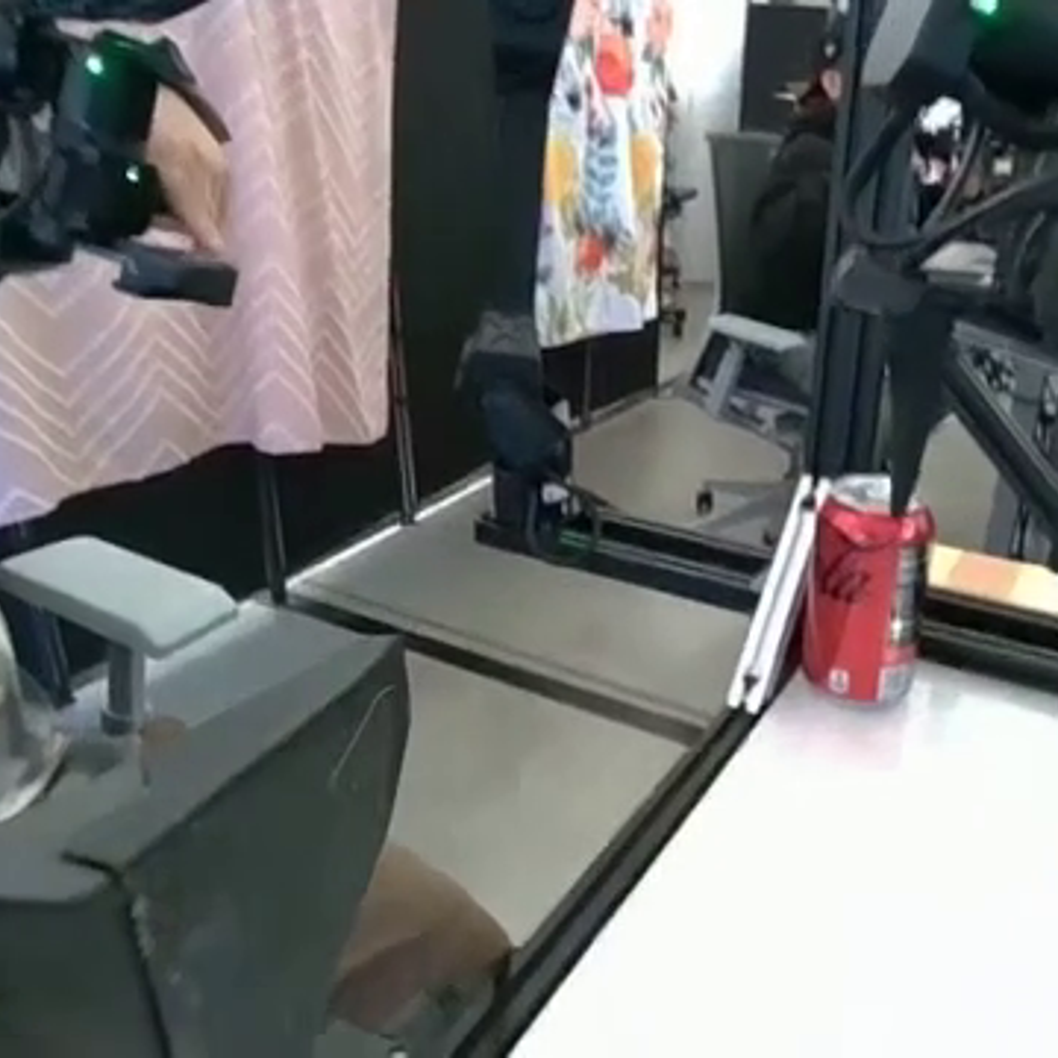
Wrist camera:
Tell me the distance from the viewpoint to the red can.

506 mm.

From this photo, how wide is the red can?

60 mm.

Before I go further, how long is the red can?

126 mm.

